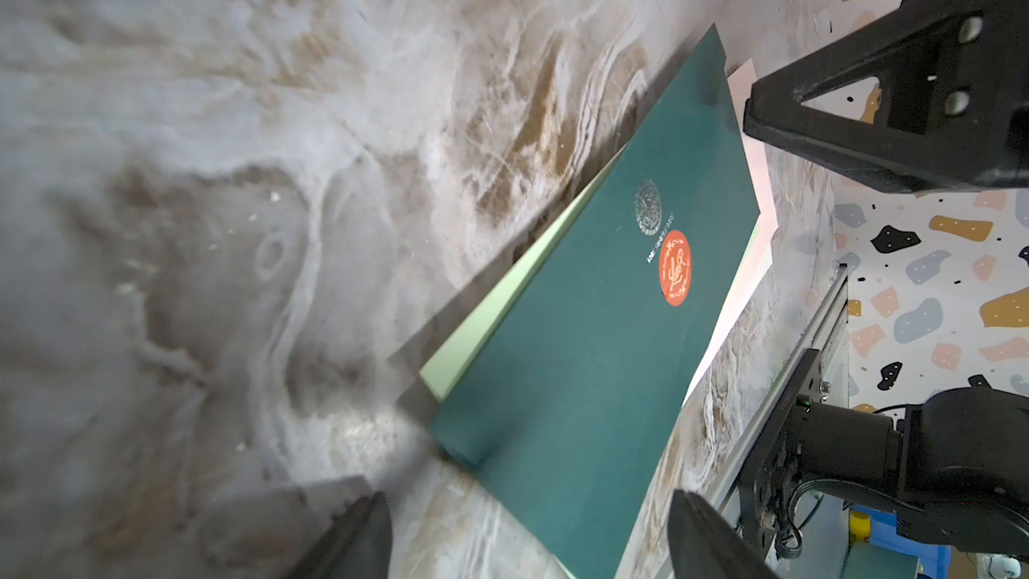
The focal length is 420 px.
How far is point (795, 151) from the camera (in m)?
0.187
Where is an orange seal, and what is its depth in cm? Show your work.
Pixel: (674, 267)
Edge pixels: (675, 230), (675, 305)
Apparent span = 305 - 230 = 75 px
Real span: about 3.1 cm
Distance = focal length * real span / apparent span = 420 * 3.1 / 75 = 17.4 cm
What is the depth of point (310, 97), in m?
0.084
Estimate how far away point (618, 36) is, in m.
0.160
